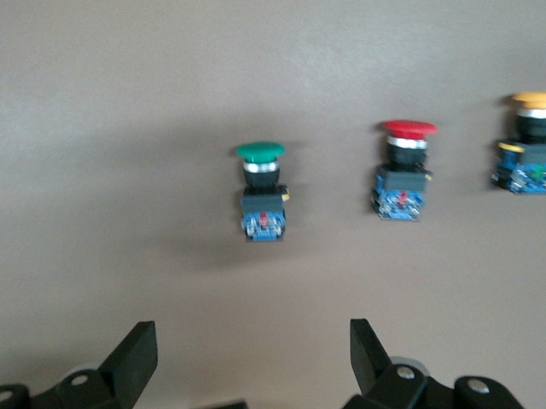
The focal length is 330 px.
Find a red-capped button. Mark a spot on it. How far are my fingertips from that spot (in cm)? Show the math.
Where the fingertips would meet: pixel (253, 325), depth ≈ 16.4 cm
Red-capped button: pixel (408, 129), depth ≈ 24.4 cm
Forward = object depth − fingertip depth = 24.4 − 16.4 = 8.0 cm
Right of the fingertips ≈ 11.0 cm
Down from the fingertips ≈ -11.6 cm
Distance = √(forward² + right² + down²) = √(8.0² + 11.0² + (-11.6)²) = 17.9 cm
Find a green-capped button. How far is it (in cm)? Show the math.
Location: (257, 152)
Edge pixels: (236, 152), (284, 152)
Apparent size = 284 − 236 = 48 px
True size ≈ 3.7 cm
Depth = focal length × true size ÷ apparent size = 330 × 3.7 ÷ 48 = 25.4 cm
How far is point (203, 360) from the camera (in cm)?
34.3
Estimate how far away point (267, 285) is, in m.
0.316
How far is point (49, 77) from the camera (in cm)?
26.0
